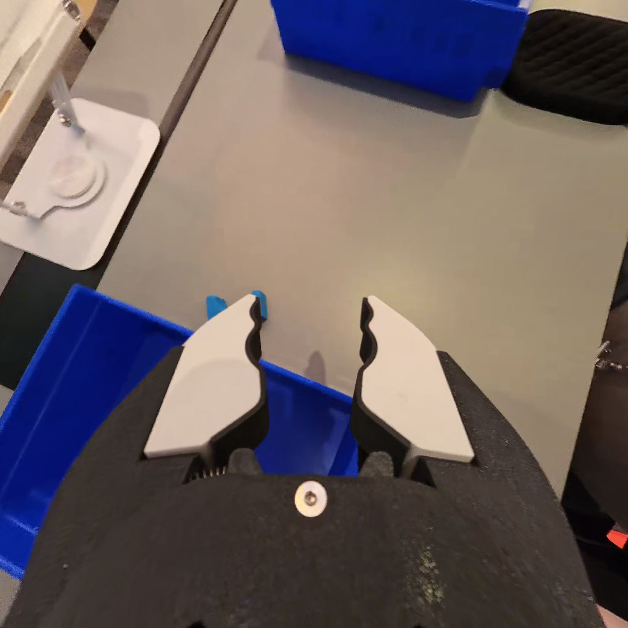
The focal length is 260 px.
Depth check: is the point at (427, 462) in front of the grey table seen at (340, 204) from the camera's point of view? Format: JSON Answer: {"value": true}
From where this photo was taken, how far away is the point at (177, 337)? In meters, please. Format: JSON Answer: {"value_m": 0.317}
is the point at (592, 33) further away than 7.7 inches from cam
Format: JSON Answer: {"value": true}
